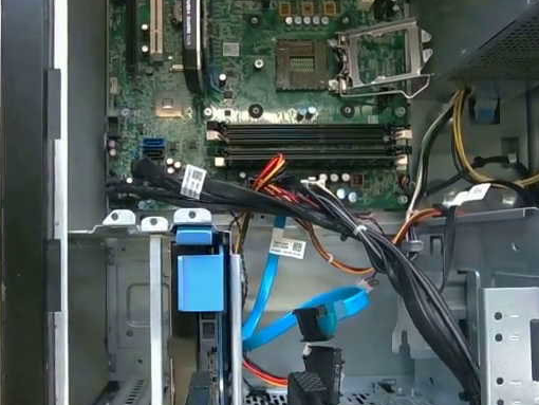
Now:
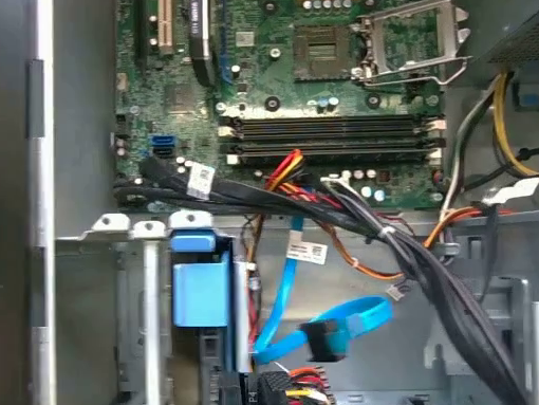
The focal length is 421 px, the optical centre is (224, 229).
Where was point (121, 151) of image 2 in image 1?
[112, 152]
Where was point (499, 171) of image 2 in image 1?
[457, 177]
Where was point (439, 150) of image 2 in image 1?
[405, 157]
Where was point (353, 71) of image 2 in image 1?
[330, 83]
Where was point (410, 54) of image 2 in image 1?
[381, 69]
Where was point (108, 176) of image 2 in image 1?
[100, 175]
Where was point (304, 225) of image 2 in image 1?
[286, 224]
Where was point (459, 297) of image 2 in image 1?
[423, 288]
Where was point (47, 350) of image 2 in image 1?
[60, 333]
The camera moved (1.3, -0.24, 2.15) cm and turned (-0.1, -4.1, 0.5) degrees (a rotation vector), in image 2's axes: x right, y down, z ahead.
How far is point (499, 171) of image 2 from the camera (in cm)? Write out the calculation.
Same point in image 1: (457, 177)
Lens distortion: small
Corrected for the turn = (457, 177) rotated by (0.1, 4.1, -0.5) degrees = (498, 172)
Shift in x = 498 − 499 = -1 px, too small to triangulate
Estimated depth ≈ 30.8 cm
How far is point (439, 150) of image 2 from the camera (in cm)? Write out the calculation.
Same point in image 1: (405, 157)
Lens distortion: small
Corrected for the turn = (405, 157) rotated by (0.1, 4.1, -0.5) degrees = (441, 152)
Shift in x = 441 − 439 = 2 px, too small to triangulate
Estimated depth ≈ 28.6 cm
